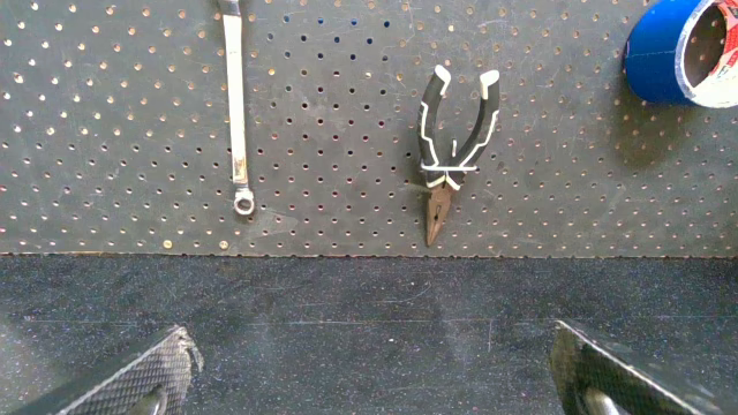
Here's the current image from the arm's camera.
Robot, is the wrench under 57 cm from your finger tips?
yep
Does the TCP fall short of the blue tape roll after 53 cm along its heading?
nope
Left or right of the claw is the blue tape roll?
Right, no doubt.
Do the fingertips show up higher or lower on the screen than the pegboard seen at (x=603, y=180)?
In the picture, the fingertips appear lower than the pegboard seen at (x=603, y=180).
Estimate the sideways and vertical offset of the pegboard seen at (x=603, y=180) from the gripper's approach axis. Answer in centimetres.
Go 21.2 cm right and 5.9 cm down.
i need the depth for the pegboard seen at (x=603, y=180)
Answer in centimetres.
About 35.1 cm from the camera.
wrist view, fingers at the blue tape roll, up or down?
Up, in its own frame.
